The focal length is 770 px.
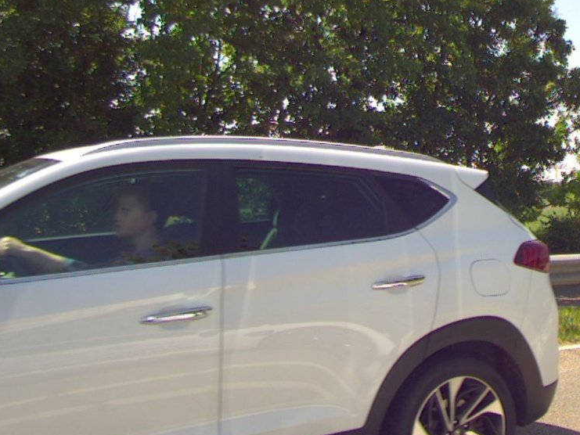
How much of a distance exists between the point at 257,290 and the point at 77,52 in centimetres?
971

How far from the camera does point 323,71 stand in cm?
1161

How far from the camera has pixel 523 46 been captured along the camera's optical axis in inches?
538

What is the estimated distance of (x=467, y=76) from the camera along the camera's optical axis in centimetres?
1334

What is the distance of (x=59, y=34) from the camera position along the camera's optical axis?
11778 millimetres

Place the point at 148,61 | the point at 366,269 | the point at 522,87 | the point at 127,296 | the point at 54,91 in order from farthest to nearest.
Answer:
the point at 522,87, the point at 54,91, the point at 148,61, the point at 366,269, the point at 127,296

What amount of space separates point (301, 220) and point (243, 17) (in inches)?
452

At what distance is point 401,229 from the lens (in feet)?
11.5

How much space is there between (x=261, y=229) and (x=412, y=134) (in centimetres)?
1049

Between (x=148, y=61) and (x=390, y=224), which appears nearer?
(x=390, y=224)

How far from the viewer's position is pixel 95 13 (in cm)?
1257

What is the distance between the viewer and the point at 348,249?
3.58m

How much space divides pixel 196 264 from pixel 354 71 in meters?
10.0

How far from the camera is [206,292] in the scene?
3090 mm

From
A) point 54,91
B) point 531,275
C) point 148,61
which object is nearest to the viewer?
point 531,275

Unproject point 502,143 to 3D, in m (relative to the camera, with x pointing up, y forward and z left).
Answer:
(1.42, 15.00, -4.26)

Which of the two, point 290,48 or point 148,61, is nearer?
point 148,61

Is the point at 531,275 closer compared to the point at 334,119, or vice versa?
the point at 531,275

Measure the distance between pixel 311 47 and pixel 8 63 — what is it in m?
4.58

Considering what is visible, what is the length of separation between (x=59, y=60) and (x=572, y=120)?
403 inches

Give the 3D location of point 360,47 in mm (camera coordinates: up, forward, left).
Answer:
(2729, 12714, -1189)

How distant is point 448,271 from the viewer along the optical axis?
3523 millimetres

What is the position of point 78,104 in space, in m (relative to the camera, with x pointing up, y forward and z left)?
(1.76, 12.98, 3.34)
